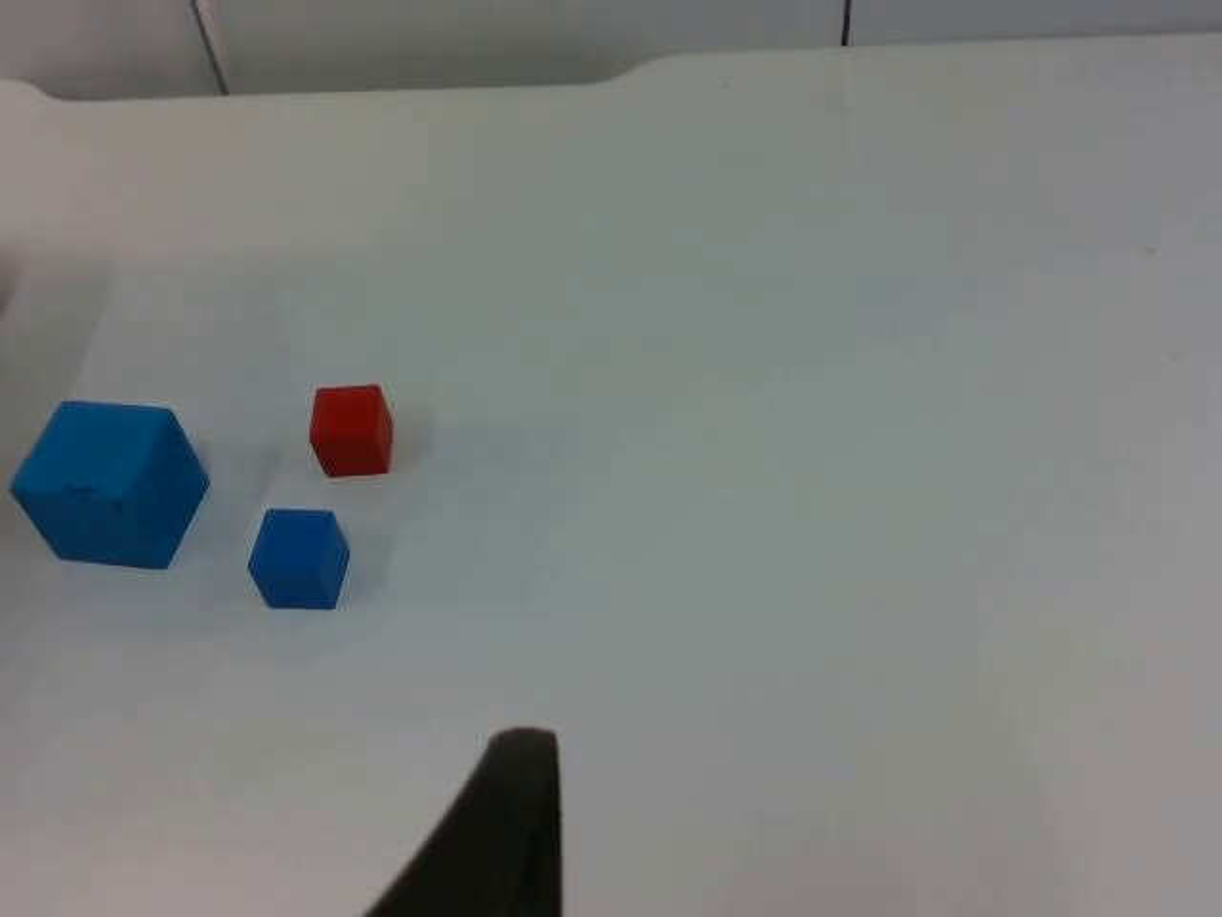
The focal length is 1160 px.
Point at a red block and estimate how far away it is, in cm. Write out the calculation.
Pixel: (350, 425)
Endpoints: (348, 386), (353, 473)
Size in pixels = sqrt((353 - 348)^2 + (473 - 386)^2) = 87 px
True size ≈ 3.9 cm
Distance = focal length * true size / size in pixels = 1160 * 3.9 / 87 = 52.0 cm
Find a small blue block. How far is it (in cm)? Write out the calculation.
Pixel: (298, 558)
Endpoints: (251, 556), (348, 561)
Size in pixels = sqrt((348 - 251)^2 + (561 - 556)^2) = 97 px
True size ≈ 4.0 cm
Distance = focal length * true size / size in pixels = 1160 * 4.0 / 97 = 47.8 cm
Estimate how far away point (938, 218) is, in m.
0.616
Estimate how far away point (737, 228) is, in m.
0.621
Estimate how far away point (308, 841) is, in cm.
41.4
